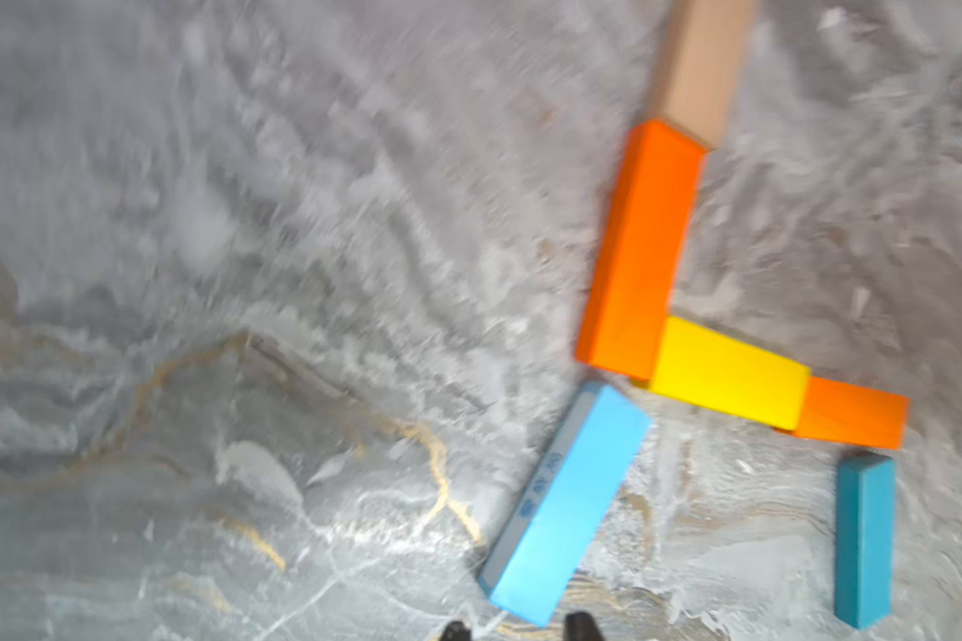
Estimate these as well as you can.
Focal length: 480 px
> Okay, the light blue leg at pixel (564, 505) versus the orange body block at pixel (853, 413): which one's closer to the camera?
the light blue leg
